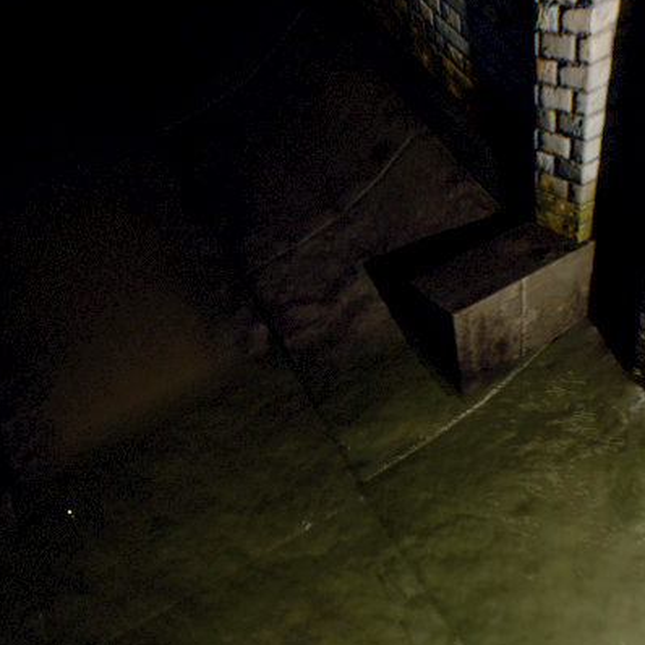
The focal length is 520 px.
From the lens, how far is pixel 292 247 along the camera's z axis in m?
3.21

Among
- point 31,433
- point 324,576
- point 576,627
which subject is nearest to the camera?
point 576,627

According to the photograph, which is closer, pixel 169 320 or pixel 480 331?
pixel 480 331

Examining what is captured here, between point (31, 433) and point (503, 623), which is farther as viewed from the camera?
point (31, 433)

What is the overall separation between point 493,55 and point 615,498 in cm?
207

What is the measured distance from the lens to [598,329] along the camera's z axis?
2.52 meters

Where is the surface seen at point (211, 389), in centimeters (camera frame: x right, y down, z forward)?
(-65, 39, 293)

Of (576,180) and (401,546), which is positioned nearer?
(576,180)

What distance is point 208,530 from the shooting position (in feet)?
8.48

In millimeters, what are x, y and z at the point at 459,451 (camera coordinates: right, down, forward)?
(654, 631, 2547)

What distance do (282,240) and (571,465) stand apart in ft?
6.48

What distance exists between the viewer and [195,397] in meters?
2.91

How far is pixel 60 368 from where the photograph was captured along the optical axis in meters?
3.01

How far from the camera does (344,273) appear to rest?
3.09m

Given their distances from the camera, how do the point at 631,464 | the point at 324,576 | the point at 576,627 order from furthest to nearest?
the point at 324,576, the point at 631,464, the point at 576,627

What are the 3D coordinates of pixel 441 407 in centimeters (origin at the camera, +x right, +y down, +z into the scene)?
(60, 44, 270)

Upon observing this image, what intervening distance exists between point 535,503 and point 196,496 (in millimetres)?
1629

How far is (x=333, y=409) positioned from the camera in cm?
275

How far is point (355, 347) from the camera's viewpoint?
2.89 m

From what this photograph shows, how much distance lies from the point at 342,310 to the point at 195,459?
3.84 feet

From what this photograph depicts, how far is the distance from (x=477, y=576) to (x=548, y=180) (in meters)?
1.69

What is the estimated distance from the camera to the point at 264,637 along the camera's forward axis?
2.22 metres

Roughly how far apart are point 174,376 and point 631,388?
2.29 meters
